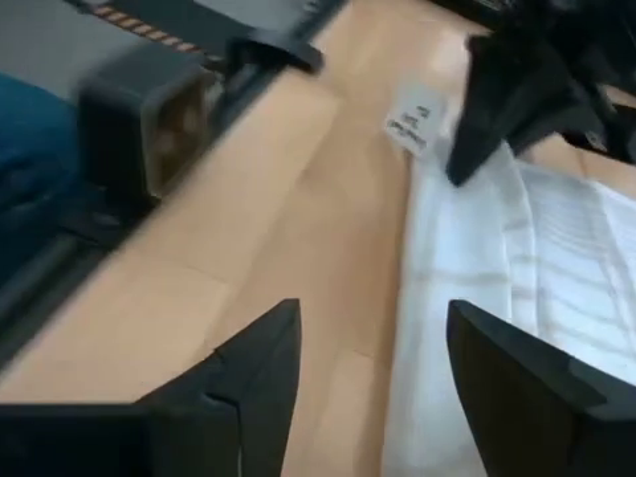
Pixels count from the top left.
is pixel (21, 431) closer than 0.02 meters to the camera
No
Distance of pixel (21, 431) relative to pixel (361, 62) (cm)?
About 33.0 centimeters
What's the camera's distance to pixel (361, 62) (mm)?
About 324 millimeters
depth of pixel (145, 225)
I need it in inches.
About 6.7 inches
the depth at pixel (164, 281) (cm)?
About 15.7 centimeters
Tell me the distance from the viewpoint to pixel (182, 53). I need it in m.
About 0.163 meters
